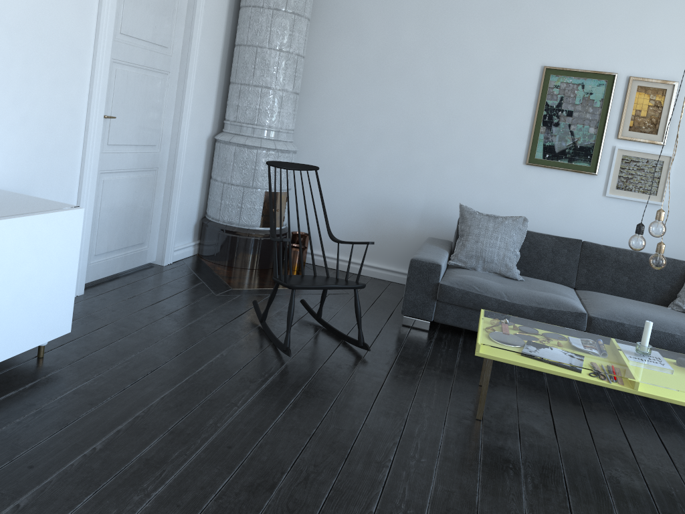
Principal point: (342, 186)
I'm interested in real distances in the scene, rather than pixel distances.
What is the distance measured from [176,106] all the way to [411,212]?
2.16 metres

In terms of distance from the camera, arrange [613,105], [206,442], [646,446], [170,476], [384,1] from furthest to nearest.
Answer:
[384,1] > [613,105] > [646,446] > [206,442] > [170,476]

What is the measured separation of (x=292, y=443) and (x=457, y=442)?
2.46 ft

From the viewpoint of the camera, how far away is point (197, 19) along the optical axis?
4.45 metres

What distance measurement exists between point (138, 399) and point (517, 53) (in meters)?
3.86

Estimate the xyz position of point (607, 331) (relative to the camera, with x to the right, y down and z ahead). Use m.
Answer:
(1.66, 0.91, 3.69)

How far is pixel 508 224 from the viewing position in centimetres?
444

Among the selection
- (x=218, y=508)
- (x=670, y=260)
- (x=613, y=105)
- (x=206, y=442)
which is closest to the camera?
(x=218, y=508)

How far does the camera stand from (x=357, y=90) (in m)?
5.23

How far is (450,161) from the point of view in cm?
506

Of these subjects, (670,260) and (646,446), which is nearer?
(646,446)

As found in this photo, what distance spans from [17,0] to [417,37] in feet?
10.3

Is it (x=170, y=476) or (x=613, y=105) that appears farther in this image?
(x=613, y=105)

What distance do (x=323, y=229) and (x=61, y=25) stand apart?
9.43ft

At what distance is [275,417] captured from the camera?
2.58m

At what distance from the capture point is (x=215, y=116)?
5.06m

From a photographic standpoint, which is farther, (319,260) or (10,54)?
(319,260)

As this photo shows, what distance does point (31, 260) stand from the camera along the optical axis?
2.51 metres

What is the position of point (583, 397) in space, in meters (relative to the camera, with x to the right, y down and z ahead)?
(1.36, 1.19, 3.33)

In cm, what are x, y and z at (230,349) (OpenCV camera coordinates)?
(-61, 89, 323)

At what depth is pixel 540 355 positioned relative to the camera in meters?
10.7

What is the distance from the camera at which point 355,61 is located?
17.1ft

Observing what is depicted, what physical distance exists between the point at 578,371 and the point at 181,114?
3.25m
